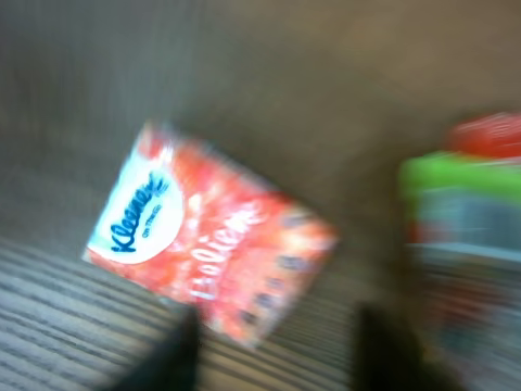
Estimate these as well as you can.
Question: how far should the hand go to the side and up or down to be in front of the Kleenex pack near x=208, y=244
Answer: You'd go 26 mm left and 2 mm up.

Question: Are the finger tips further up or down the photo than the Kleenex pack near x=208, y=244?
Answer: The finger tips are further down in the photo.

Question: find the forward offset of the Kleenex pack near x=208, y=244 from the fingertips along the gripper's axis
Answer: Estimated 34 mm.

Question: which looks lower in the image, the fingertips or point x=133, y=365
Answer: In the image, point x=133, y=365 appears lower than the fingertips.

